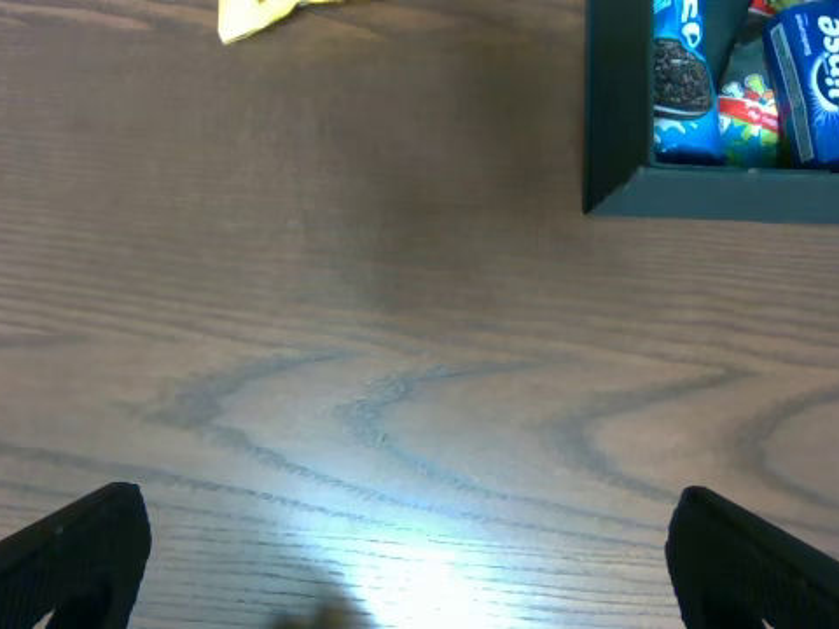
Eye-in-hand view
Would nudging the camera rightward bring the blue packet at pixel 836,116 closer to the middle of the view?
Yes.
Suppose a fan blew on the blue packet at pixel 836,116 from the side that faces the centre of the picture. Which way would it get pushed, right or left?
Right.
